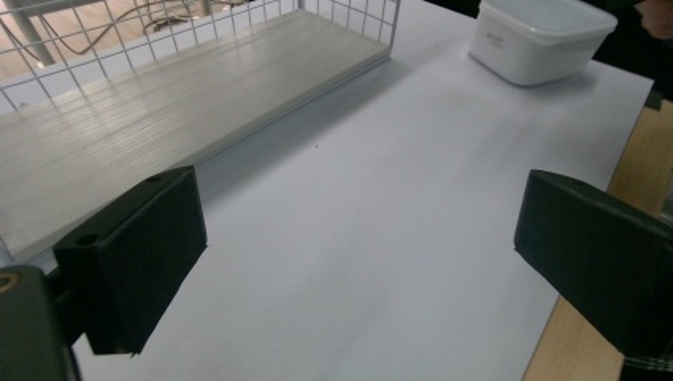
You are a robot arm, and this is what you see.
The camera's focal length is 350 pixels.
So how far away from us is the white tub located at column 538, row 37 in this picture? (in m) Answer: It's 0.340 m away.
farther from camera: the spot at pixel column 557, row 40 than the spot at pixel column 234, row 224? Return a boolean. Answer: True
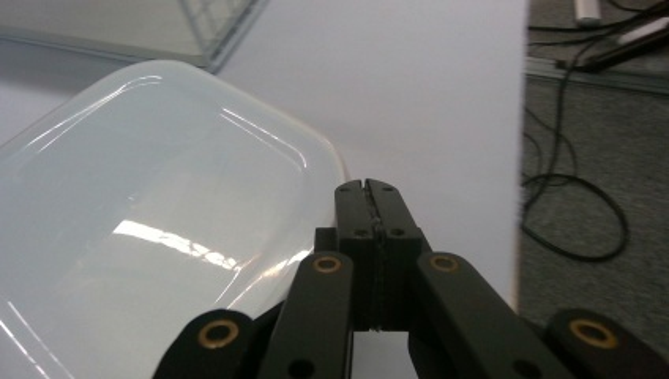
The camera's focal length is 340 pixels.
So how far away from us is the dish located at column 149, row 229 in this picture? (in m) Answer: It's 0.180 m away.
farther from camera: the spot at pixel column 601, row 144 than the spot at pixel column 347, row 150? Return a boolean. Answer: True
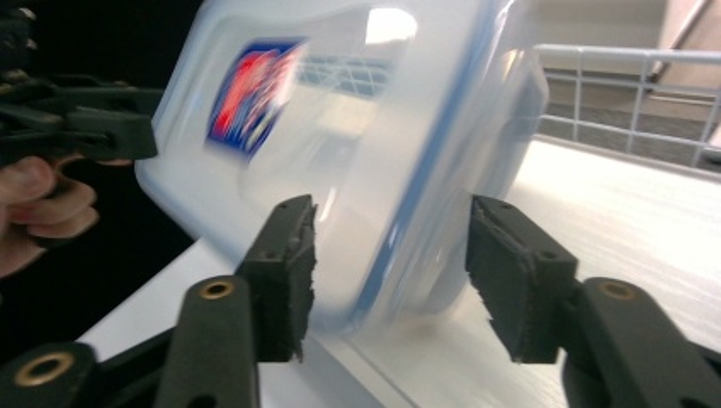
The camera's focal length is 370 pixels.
So how far away from us is the spot at pixel column 536, row 351 in this picture? (in m) Answer: It's 0.071 m away.
farther from camera: the spot at pixel column 618, row 266 than the spot at pixel column 493, row 228? Return a boolean. Answer: True
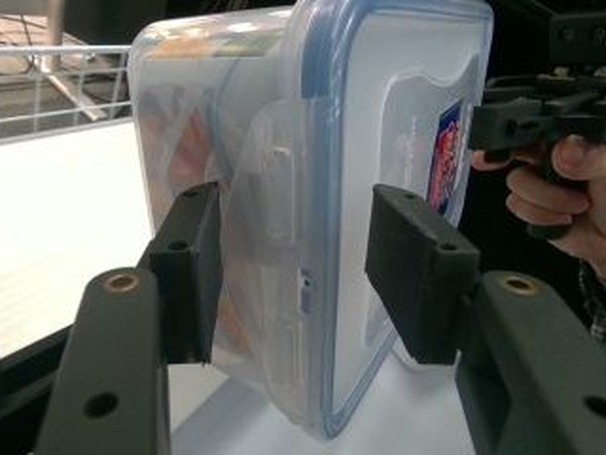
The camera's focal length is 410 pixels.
So how far away from us is the container located at column 313, row 143 in this picture? (in m) Answer: It's 0.103 m away.
farther from camera: the spot at pixel column 500, row 423 than the spot at pixel column 201, row 160? Return a boolean. Answer: False
